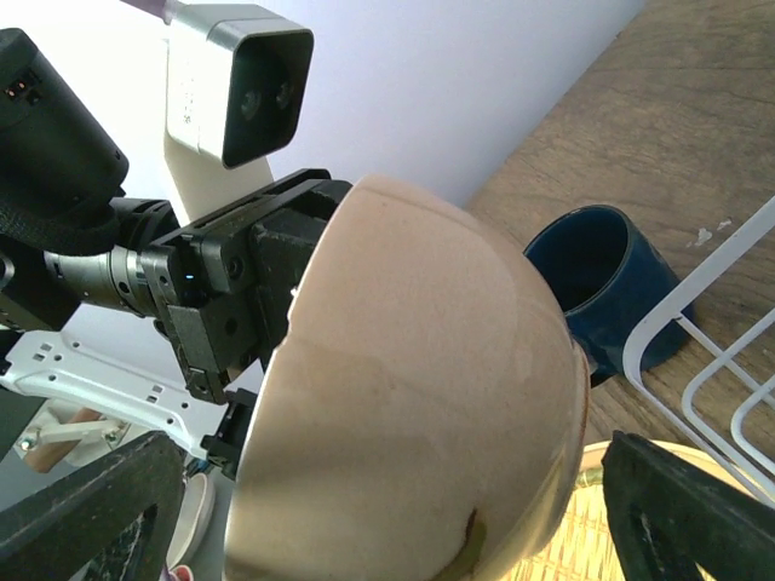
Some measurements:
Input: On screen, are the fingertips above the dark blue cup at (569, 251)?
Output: No.
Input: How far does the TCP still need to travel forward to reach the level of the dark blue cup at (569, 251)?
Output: About 25.6 centimeters.
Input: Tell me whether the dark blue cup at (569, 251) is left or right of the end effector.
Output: Right, no doubt.
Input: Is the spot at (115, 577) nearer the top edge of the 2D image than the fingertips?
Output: No.
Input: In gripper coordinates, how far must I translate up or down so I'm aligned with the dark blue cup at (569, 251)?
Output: It's 4.9 centimeters down.
